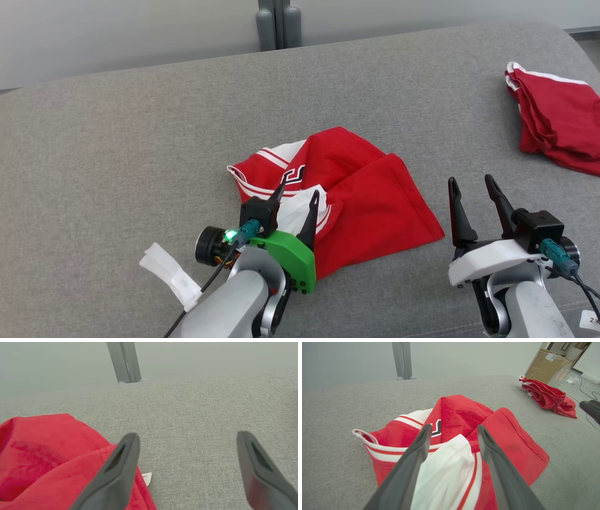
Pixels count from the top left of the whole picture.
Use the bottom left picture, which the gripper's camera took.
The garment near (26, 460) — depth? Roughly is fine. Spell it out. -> Twenty-three centimetres
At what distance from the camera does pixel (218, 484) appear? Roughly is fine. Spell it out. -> Twenty-two centimetres
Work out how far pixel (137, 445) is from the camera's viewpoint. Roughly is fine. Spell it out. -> Ten centimetres
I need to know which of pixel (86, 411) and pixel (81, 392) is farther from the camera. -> Pixel (81, 392)
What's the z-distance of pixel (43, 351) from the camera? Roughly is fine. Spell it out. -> Seventy-three centimetres
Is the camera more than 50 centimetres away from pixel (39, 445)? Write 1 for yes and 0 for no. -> 0
